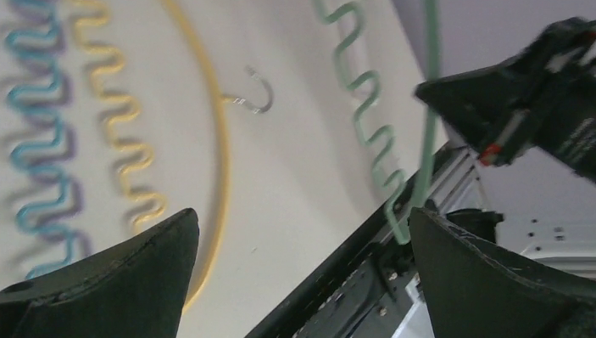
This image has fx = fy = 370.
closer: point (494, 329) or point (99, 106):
point (494, 329)
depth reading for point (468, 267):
0.094 m
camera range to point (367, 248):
0.536 m
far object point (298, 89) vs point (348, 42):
point (348, 42)
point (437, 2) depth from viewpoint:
0.708 m
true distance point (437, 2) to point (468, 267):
0.744 m
